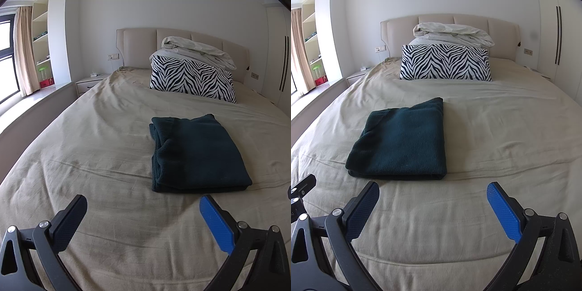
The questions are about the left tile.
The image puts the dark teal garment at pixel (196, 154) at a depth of 300 millimeters.
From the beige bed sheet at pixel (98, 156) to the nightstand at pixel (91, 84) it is 1673 millimeters.
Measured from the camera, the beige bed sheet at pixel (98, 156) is 335 millimeters away.
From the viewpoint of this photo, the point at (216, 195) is 251 millimeters away.
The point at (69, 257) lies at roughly 144 millimeters from the camera.
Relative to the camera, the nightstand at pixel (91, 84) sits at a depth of 1629 millimeters.
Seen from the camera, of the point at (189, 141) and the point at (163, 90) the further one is the point at (163, 90).
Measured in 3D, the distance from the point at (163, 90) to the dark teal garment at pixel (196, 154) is 656 millimeters.
